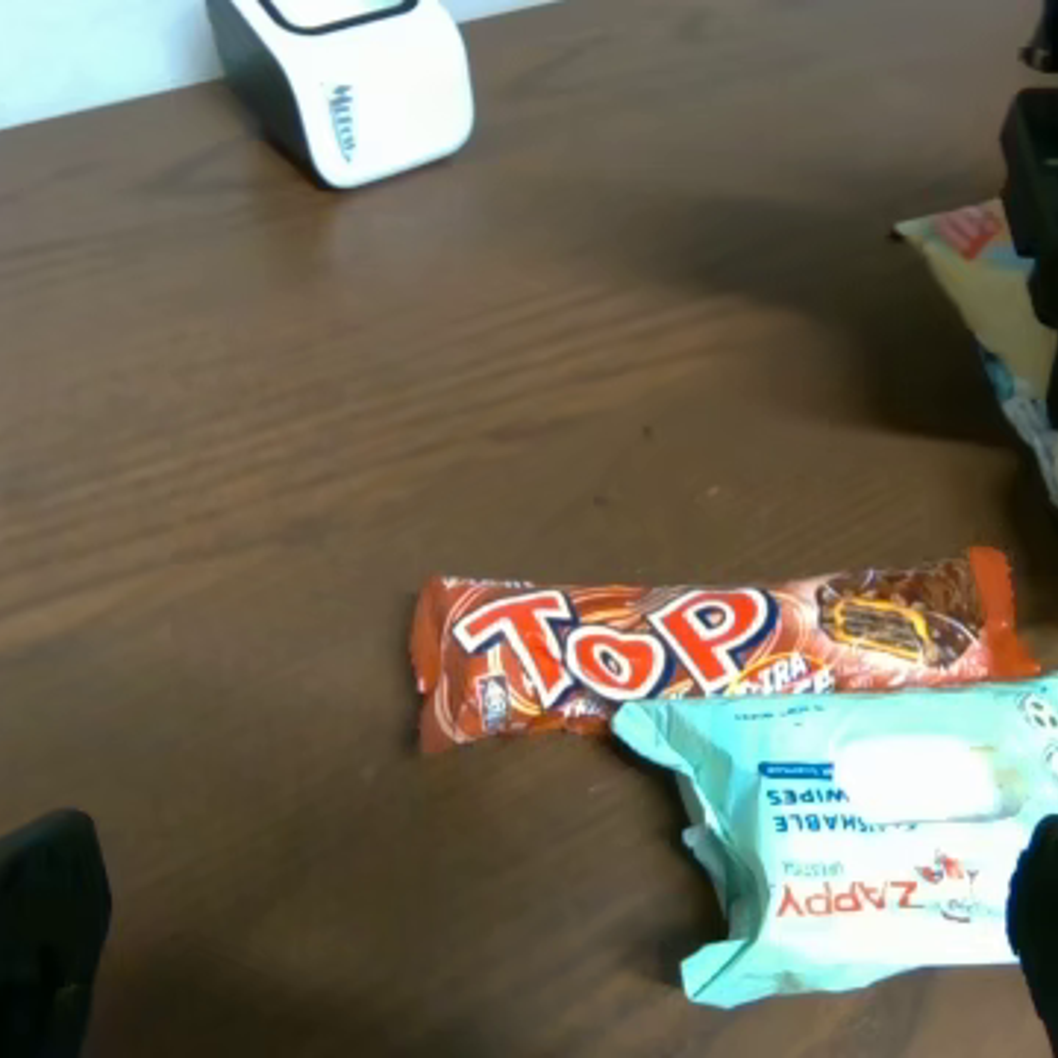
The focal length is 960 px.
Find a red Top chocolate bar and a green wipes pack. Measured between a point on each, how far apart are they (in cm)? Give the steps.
Red Top chocolate bar: pixel (530, 650), depth ≈ 25.8 cm
Green wipes pack: pixel (871, 797), depth ≈ 21.0 cm
Offset across the image ≈ 8.1 cm
Depth offset = 25.8 − 21.0 = 4.8 cm
Total distance = √(offset across the image² + depth offset²) = √(8.1² + 4.8²) = 9.4 cm
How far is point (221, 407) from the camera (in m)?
0.343
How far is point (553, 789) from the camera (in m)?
0.247
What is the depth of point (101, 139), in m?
0.475
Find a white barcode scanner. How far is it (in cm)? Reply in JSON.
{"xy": [348, 69], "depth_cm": 41.2}
